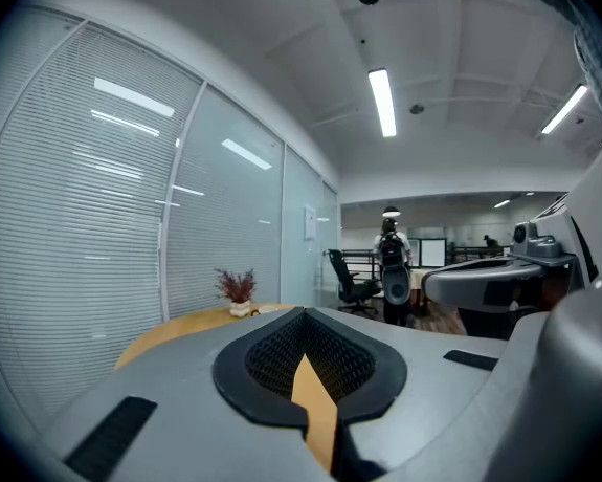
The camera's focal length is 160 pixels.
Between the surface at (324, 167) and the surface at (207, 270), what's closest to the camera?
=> The surface at (207, 270) is nearer the lens.
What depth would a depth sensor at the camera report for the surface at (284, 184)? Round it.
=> Estimated at 1.7 m.
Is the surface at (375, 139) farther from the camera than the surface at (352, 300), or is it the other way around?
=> The surface at (375, 139) is deeper.
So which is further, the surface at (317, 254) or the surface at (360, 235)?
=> The surface at (360, 235) lies farther out.
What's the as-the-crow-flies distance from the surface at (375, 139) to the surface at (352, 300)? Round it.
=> I'd say 3.2 m.
